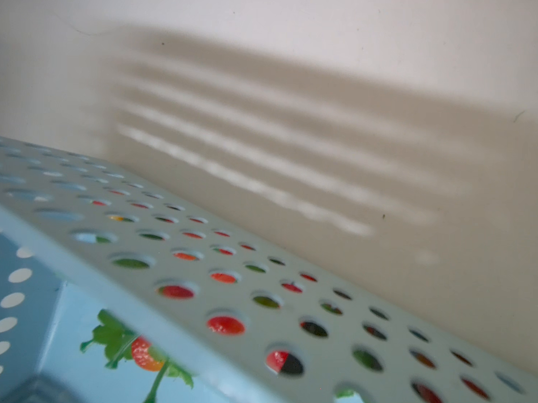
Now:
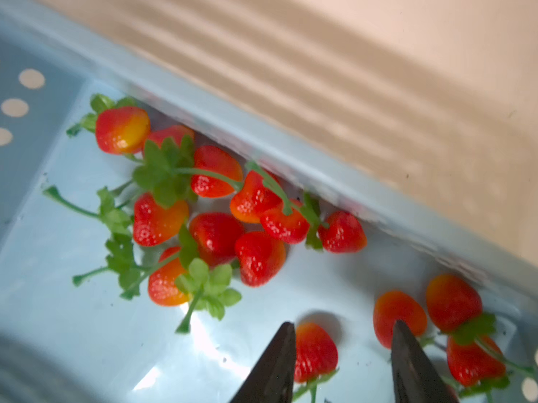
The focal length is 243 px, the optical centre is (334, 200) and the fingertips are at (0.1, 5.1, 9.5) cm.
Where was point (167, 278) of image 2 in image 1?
[143, 347]
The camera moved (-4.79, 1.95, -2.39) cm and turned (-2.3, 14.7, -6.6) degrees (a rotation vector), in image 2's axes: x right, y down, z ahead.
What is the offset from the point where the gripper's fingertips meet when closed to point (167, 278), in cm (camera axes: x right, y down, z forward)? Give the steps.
Match in image 1: (143, 347)
Lens distortion: small
Without the rotation = (143, 347) rotated by (2.3, -14.7, 6.6) degrees = (-1, 343)
Disparity in x = -1 − 167 = -168 px
Pixels from centre = -1 − 334 = -335 px
Depth = (focal length × move right − pixels from centre × move ahead) ÷ disparity = (243 × (-4.79) − (-335) × (-2.39)) ÷ (-168) = (-1163.97 − 800.65) ÷ (-168) = -1964.62 ÷ (-168) = 11.7 cm
Right of the camera ≈ -8.1 cm
Down from the camera ≈ 3.5 cm
Offset = (right, down, depth) − fingertips = (-8.1, 3.5, 11.7) − (0.1, 5.1, 9.5) = (-8.2, -1.6, 2.2) cm
Between the fingers? no
